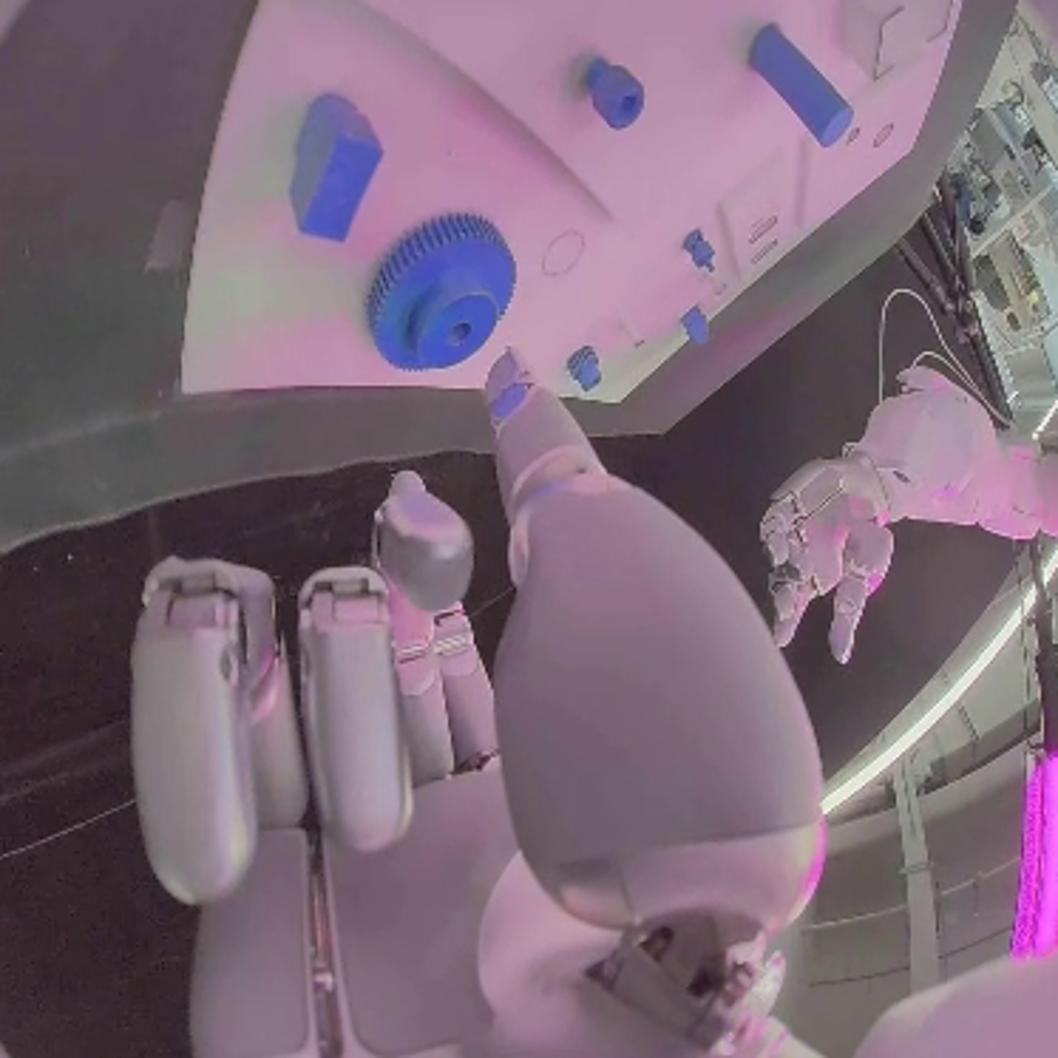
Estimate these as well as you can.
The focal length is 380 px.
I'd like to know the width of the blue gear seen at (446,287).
The blue gear seen at (446,287): about 0.058 meters.

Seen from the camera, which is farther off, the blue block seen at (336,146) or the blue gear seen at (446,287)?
Probably the blue gear.

